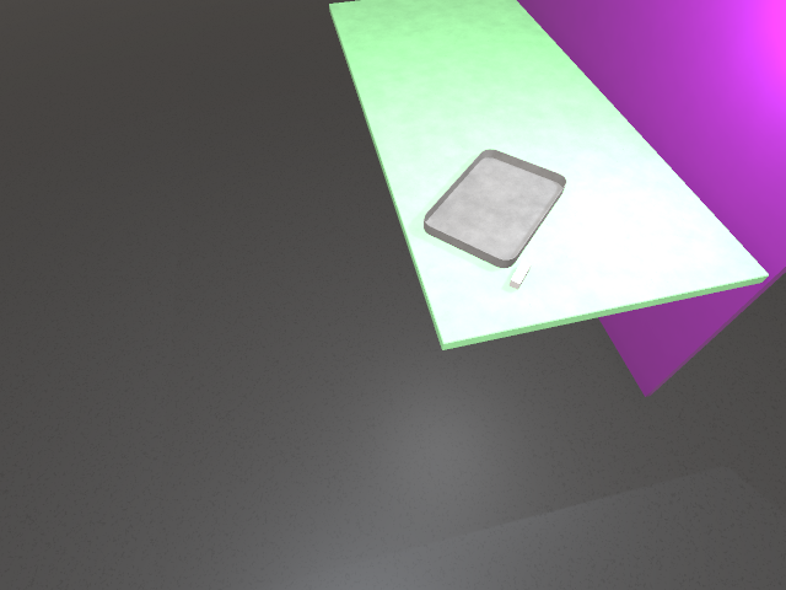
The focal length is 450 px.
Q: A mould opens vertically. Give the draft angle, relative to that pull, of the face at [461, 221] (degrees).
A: 90
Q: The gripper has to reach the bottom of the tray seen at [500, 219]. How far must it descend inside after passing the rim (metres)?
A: 0.028
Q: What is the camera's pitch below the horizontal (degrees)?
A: 54
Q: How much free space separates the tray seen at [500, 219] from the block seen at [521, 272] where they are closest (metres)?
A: 0.014
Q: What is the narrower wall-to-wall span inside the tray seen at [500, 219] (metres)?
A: 0.241
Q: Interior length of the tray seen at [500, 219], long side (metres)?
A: 0.348
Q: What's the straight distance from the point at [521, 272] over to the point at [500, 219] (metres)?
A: 0.188
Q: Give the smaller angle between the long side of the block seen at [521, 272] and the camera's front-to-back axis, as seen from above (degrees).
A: 33
